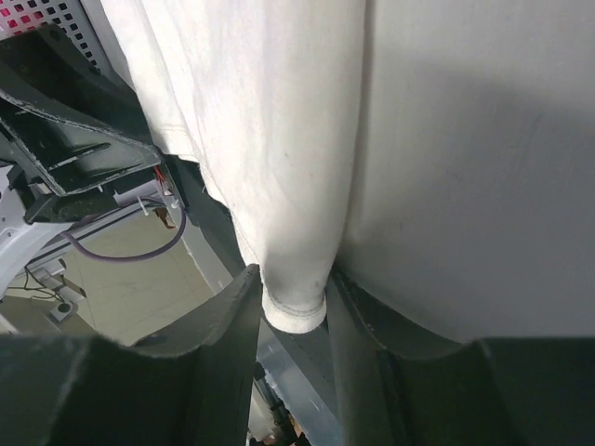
Depth to the cream-white t-shirt at (270, 121), please. 0.116m
Point (306, 94) is how far from the camera? 0.095m
Depth estimate for point (259, 381), please. 0.740m
Given point (231, 381) and point (212, 17), return the one closer to the camera. point (231, 381)
How far is point (176, 59) from where the picture was taken? 0.184m
What's the depth to point (43, 200)? 0.383m
Along the viewing direction, how far away is point (40, 98)? 0.239m
Q: distance between point (212, 17) and point (176, 59)? 0.064m
